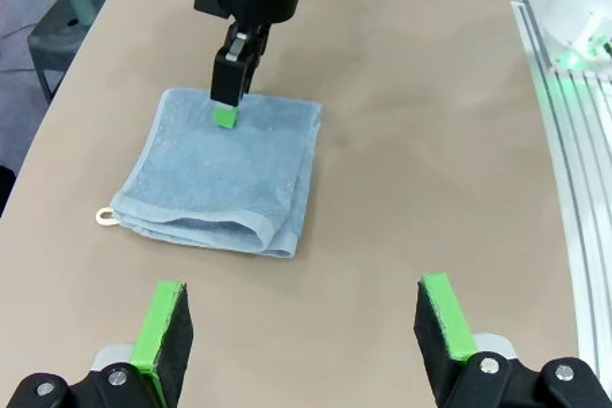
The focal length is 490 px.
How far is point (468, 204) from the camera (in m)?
0.474
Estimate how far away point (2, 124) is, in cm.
168.2
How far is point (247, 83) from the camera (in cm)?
45.9
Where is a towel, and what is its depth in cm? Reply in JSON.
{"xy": [210, 185], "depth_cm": 48.9}
